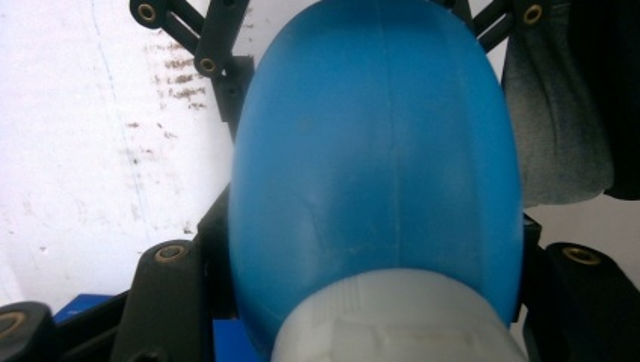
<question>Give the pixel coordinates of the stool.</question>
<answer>I can't answer that: there isn't a stool in the photo.</answer>
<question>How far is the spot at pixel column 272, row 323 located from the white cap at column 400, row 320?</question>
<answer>About 3.1 cm.</answer>
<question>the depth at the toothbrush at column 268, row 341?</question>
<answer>I can't tell, because I don't see any toothbrush.</answer>
